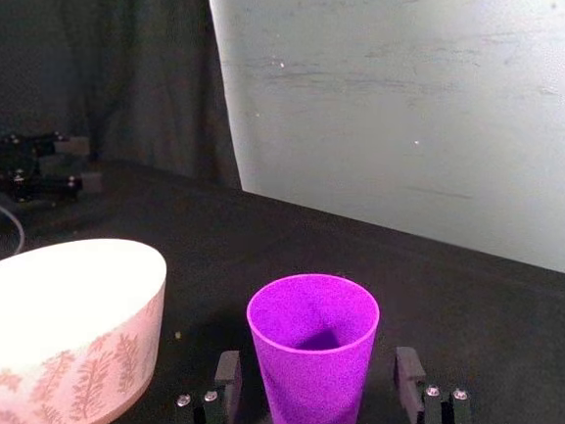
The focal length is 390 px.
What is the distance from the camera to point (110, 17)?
807 millimetres

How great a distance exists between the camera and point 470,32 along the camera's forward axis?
1.945ft

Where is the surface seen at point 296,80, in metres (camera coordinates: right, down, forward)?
(0.030, -0.283, 0.836)

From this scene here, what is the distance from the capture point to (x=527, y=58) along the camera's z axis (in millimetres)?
555

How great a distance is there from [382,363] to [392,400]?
0.031 metres

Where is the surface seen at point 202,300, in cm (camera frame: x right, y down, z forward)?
(-7.2, 7.9, 34.7)

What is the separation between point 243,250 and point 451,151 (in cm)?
43.8

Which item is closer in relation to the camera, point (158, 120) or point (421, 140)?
point (421, 140)

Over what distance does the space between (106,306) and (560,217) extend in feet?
2.118

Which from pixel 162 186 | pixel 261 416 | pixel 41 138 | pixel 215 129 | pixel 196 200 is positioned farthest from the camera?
pixel 215 129

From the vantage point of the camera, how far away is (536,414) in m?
0.221

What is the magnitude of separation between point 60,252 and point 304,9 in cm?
68.6

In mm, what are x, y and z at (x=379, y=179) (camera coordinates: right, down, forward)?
(196, -65, 778)

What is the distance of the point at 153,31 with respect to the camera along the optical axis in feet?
2.820

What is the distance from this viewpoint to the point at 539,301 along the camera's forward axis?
31.3 cm

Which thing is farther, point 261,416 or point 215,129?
point 215,129

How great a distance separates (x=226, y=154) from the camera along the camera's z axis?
906mm

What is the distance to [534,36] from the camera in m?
0.542

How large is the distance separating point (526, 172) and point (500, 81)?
148 millimetres

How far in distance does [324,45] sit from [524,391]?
693 millimetres

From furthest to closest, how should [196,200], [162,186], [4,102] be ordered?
[4,102]
[162,186]
[196,200]

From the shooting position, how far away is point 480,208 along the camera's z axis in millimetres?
665
